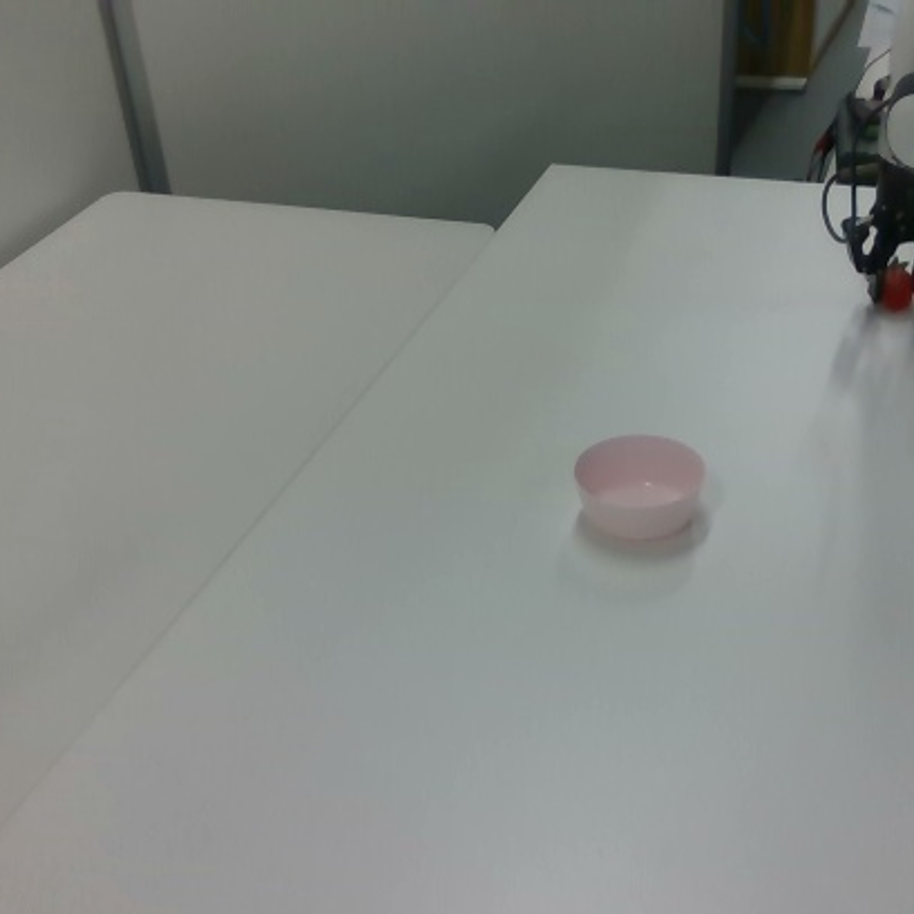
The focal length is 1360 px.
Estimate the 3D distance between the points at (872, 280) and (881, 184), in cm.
12.0
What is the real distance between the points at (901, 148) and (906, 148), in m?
0.006
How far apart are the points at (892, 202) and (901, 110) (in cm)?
19.9
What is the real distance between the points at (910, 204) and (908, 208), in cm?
0.6
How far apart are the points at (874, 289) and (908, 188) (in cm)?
14.4
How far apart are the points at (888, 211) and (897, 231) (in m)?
0.02
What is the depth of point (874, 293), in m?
1.52
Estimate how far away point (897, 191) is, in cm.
140.4
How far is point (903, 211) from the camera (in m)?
1.41
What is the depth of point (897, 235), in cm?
145.0
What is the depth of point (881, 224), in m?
1.45
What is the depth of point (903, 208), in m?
1.41
